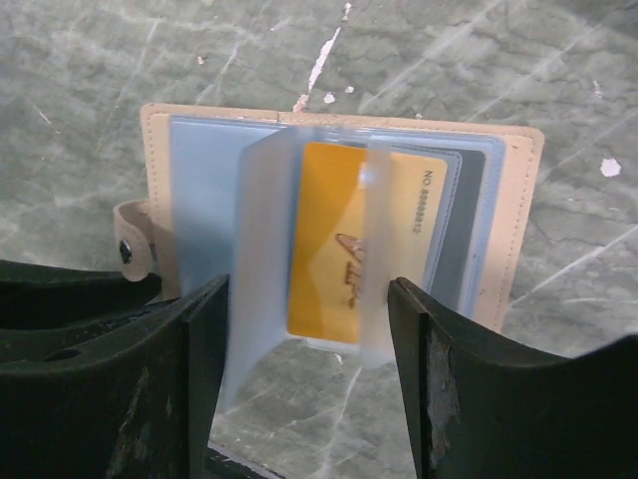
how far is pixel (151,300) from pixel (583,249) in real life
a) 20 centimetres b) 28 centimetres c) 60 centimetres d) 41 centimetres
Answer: a
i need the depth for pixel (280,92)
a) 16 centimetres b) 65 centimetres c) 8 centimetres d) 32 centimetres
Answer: a
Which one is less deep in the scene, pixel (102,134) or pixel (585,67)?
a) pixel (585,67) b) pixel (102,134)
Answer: a
